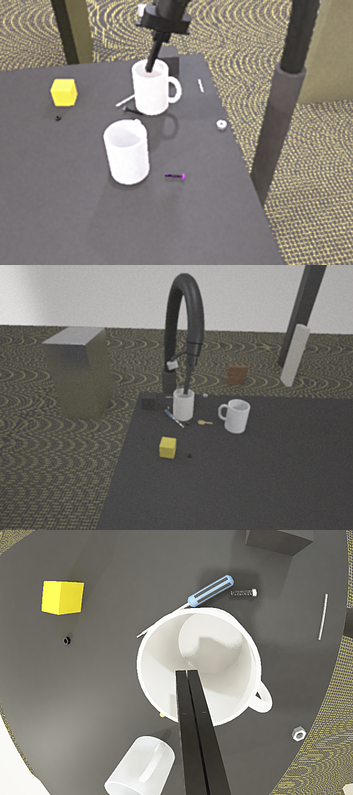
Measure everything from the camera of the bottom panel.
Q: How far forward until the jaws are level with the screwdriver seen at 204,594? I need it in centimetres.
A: 10.3 centimetres
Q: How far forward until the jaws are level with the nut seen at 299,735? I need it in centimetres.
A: 3.3 centimetres
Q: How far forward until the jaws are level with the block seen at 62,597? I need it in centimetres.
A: 13.5 centimetres
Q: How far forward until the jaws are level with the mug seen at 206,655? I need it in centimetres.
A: 9.9 centimetres
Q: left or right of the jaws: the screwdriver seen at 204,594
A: right
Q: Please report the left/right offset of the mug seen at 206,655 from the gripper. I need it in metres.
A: right by 0.036 metres
